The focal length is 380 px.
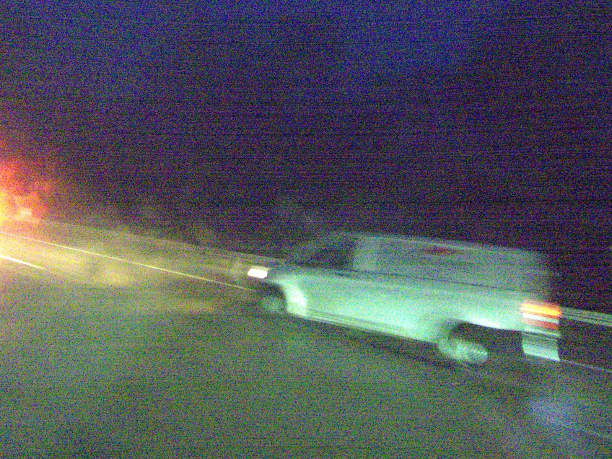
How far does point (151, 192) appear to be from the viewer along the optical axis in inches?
1669

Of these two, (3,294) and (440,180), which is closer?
(3,294)

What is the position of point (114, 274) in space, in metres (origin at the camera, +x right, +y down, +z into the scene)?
(-5.37, 1.19, 10.24)

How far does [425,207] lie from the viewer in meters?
5.97

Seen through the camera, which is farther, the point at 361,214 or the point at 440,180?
the point at 440,180

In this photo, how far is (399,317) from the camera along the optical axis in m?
5.96

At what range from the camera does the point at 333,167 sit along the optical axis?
23.7m

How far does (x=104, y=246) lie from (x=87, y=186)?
19463 millimetres

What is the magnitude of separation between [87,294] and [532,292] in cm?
748

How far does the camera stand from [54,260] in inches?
435

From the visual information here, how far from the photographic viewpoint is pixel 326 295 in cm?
653

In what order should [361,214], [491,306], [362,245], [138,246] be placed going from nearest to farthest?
[491,306], [362,245], [138,246], [361,214]

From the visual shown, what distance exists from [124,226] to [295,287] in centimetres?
2419

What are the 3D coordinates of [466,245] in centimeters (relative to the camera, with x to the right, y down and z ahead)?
(239, 23, 578)

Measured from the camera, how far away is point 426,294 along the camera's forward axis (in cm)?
581

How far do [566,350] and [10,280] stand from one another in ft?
31.4

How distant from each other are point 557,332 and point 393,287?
85.2 inches

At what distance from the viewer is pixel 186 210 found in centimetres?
3590

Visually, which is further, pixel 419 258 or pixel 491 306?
pixel 419 258

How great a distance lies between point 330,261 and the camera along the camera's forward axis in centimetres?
668

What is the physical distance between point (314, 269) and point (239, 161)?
26.7 meters

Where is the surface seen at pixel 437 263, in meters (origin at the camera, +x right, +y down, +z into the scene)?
(2.00, 0.51, 5.87)

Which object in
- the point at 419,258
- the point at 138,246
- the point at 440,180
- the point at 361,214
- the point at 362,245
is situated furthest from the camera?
the point at 440,180
